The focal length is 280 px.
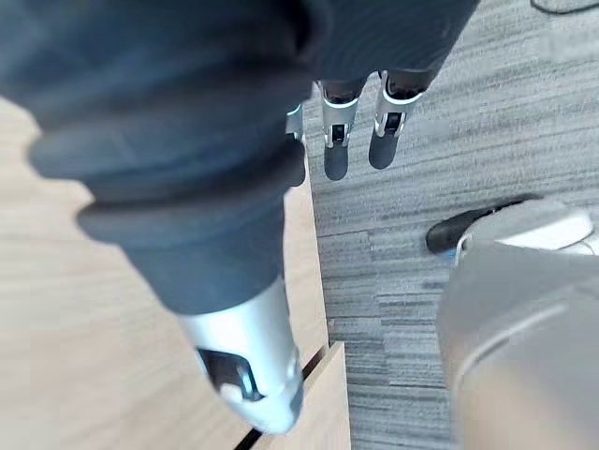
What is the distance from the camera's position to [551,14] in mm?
457

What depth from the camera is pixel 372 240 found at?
578mm

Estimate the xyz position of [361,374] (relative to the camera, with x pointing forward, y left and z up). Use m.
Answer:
(0.599, -0.149, -0.292)

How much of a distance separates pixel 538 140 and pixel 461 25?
0.542 m

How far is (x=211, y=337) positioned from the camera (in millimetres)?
67

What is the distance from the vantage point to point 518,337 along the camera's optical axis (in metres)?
0.100

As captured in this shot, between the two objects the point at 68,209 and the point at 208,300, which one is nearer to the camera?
the point at 208,300

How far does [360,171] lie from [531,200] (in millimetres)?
287

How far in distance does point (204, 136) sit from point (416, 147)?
22.52 inches

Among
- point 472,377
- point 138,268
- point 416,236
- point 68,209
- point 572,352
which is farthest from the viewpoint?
point 416,236

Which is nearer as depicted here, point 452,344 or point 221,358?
point 221,358

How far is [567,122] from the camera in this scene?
0.452m

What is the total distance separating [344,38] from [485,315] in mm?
119

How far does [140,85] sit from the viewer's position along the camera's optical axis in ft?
0.134

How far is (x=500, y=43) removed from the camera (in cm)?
48.7

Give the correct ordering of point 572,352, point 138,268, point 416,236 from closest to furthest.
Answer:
point 138,268, point 572,352, point 416,236

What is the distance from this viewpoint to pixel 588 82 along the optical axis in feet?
1.448

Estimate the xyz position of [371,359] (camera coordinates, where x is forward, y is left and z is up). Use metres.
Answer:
(0.590, -0.166, -0.257)

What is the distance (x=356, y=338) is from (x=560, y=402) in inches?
22.26

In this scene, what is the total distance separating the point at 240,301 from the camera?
0.062 m

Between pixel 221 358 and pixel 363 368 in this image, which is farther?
pixel 363 368

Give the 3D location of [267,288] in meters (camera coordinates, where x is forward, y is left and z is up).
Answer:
(0.063, 0.005, -0.012)

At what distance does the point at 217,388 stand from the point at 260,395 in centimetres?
1.1
